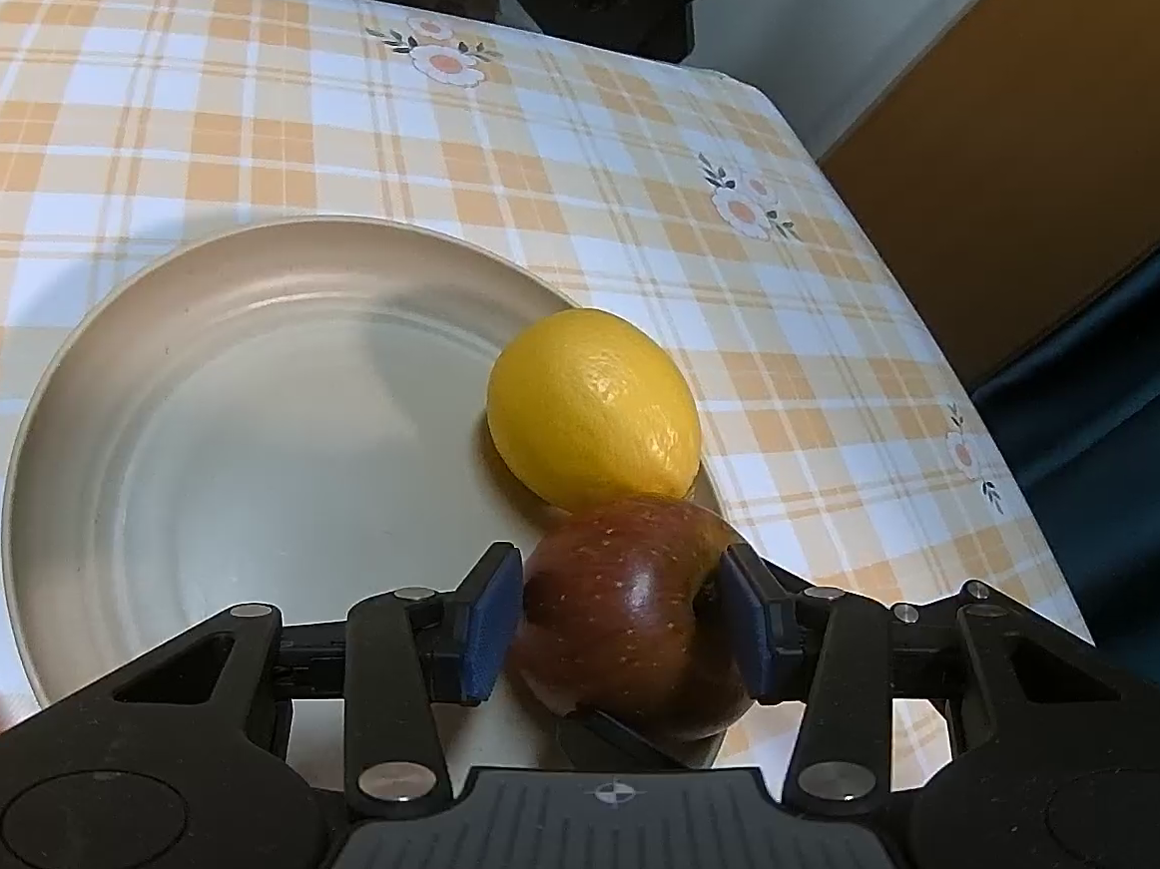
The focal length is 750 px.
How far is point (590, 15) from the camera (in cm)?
101.7
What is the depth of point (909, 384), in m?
0.380
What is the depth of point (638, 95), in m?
0.409
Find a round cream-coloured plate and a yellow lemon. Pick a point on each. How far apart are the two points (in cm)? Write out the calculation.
Round cream-coloured plate: at (263, 423), depth: about 18.4 cm
Yellow lemon: at (590, 409), depth: about 18.8 cm
Difference across the image: about 8.8 cm
Depth difference = 18.8 - 18.4 = 0.4 cm
Distance = sqrt(difference across the image^2 + depth difference^2) = sqrt(8.8^2 + 0.4^2) = 8.8 cm
